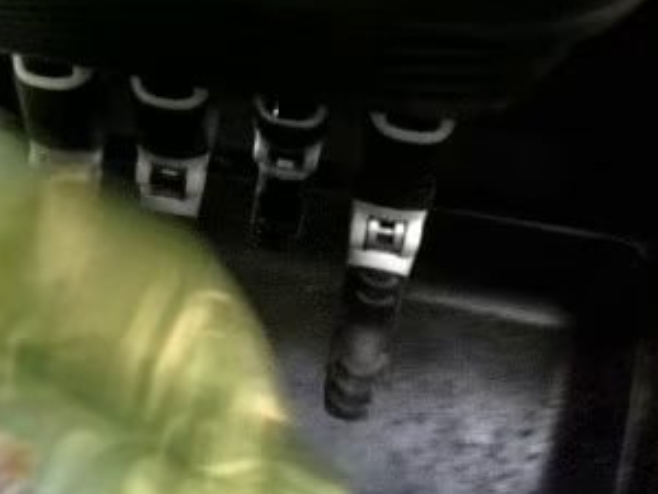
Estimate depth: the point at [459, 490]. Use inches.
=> That's 11.9 inches.
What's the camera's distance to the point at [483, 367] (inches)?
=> Around 12.7 inches.
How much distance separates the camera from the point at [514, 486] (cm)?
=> Depth: 29.9 centimeters.
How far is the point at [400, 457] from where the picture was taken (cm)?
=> It's 31.2 centimeters away.
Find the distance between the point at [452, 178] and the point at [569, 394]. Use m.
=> About 0.097 meters.
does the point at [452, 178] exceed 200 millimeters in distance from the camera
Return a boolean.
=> True
